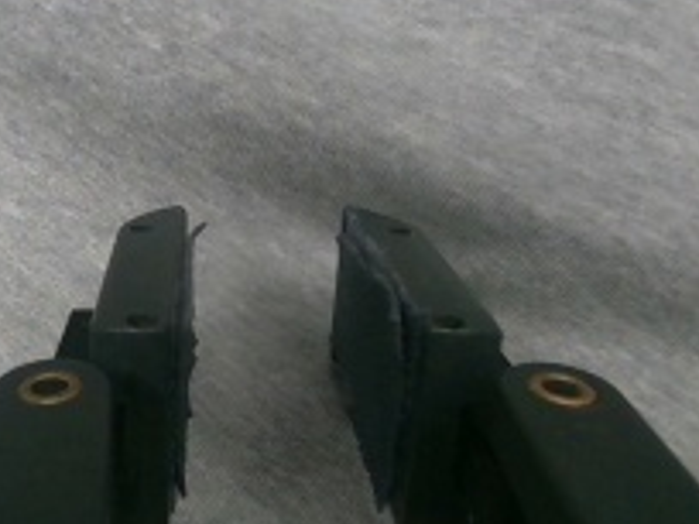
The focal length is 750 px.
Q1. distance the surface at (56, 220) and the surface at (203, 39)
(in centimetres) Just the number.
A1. 4.8

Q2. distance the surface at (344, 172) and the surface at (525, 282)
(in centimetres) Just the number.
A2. 3.6

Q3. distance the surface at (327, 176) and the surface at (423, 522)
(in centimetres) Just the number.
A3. 7.1

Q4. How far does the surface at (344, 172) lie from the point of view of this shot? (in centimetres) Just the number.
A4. 13.9

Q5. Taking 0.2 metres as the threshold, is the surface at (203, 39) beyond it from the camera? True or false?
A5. false

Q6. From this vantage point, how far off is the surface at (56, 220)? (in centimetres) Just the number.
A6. 12.9

